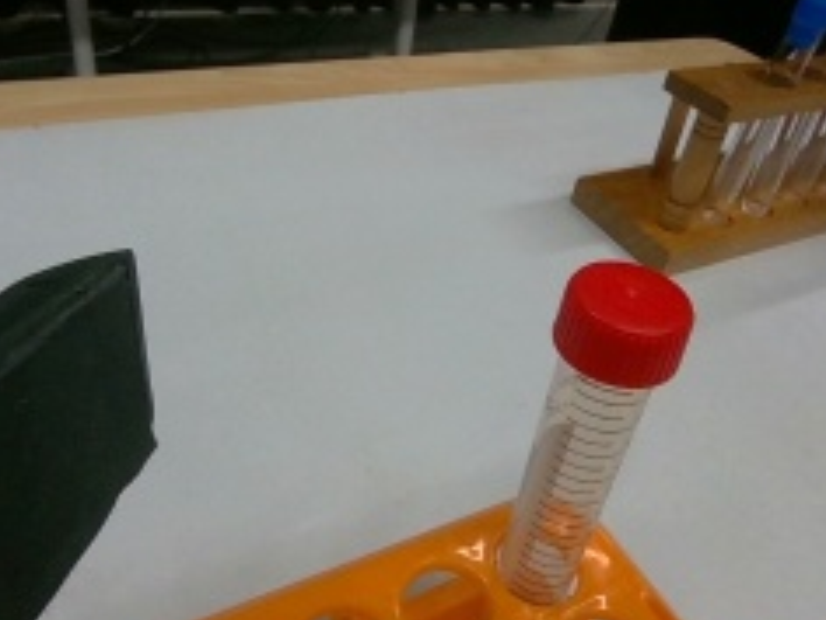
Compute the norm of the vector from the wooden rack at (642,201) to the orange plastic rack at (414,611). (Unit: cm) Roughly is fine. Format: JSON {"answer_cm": 26}
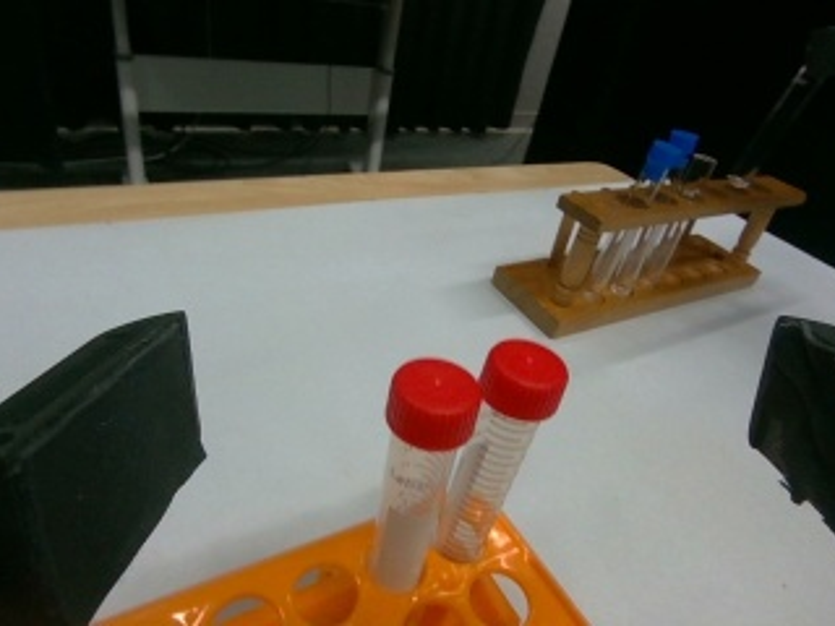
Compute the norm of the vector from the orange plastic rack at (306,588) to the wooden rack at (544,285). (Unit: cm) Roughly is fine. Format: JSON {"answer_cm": 27}
